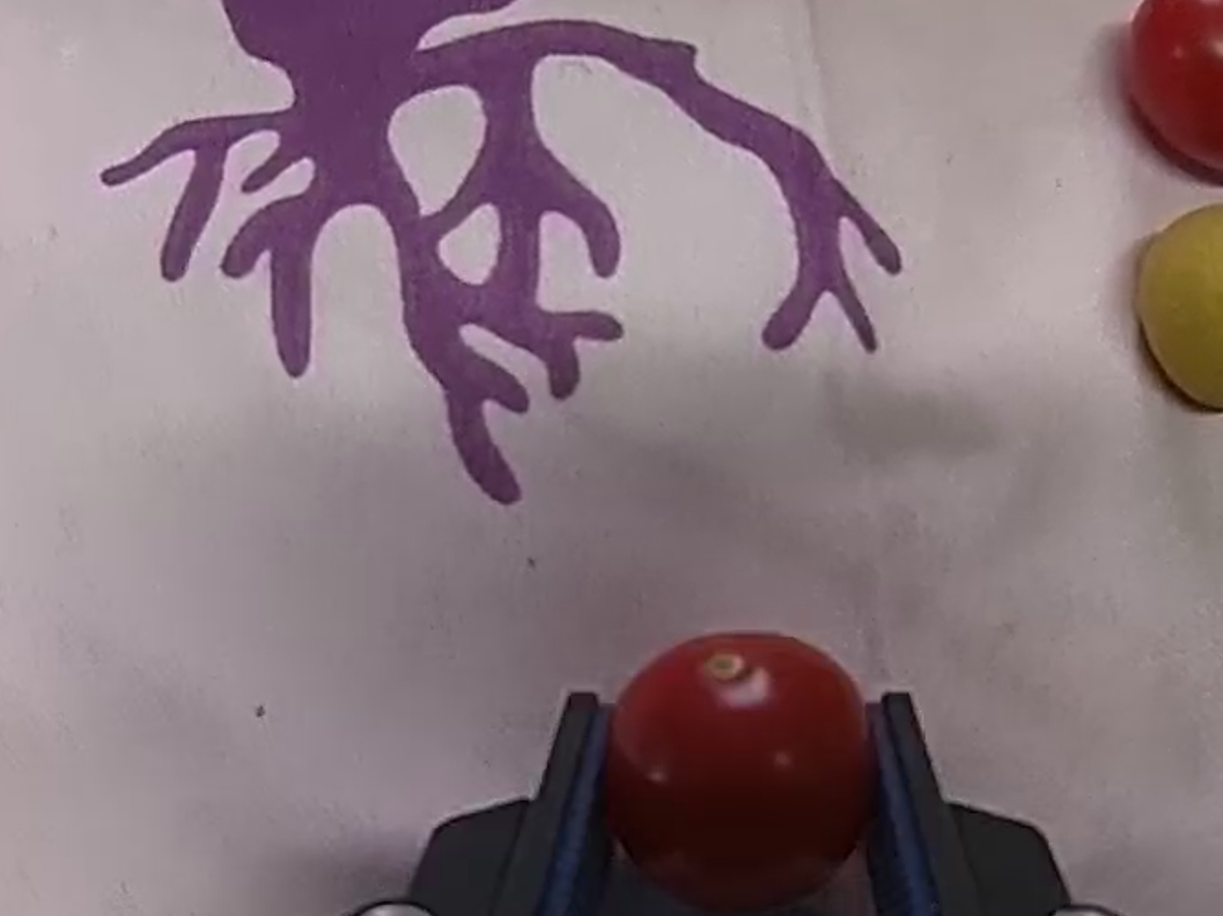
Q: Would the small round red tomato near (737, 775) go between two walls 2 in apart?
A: Yes.
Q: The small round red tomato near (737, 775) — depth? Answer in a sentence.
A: Measured from the camera, the small round red tomato near (737, 775) is 10.3 cm away.
